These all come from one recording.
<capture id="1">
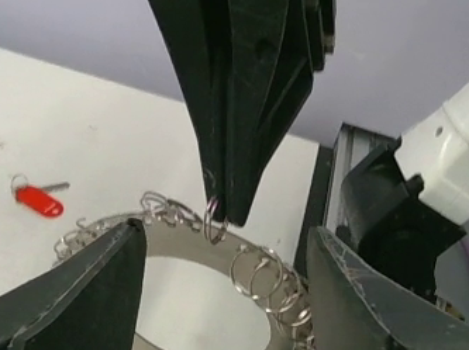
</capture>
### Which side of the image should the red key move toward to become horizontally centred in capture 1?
right

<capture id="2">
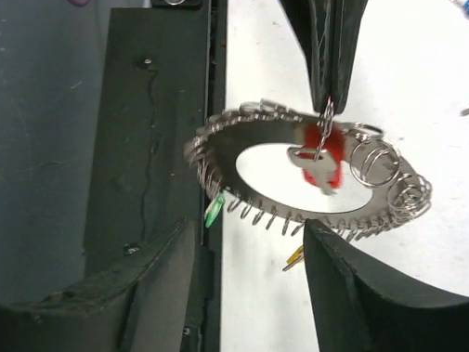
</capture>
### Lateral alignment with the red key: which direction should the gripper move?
right

